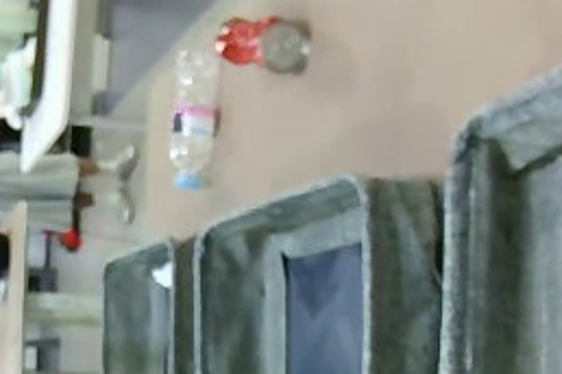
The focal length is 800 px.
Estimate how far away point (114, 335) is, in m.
1.095
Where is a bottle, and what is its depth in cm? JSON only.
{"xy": [197, 68], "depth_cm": 94.2}
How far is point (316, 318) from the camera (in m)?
0.704
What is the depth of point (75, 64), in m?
1.864
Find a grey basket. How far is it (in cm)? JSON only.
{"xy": [384, 216], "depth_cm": 51.5}
